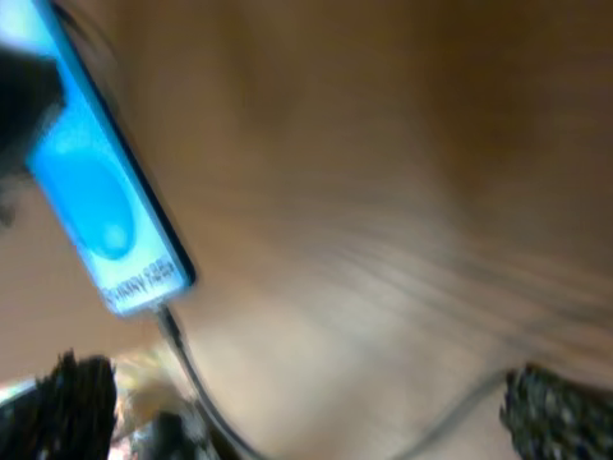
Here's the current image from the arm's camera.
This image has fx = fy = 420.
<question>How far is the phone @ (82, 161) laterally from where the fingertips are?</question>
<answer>103 mm left.</answer>
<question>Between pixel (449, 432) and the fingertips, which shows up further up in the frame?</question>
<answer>The fingertips.</answer>
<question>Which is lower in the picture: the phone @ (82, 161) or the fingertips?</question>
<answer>The fingertips.</answer>
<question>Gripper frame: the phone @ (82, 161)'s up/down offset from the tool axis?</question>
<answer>23 mm up.</answer>
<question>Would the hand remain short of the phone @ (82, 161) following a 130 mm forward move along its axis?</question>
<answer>No.</answer>
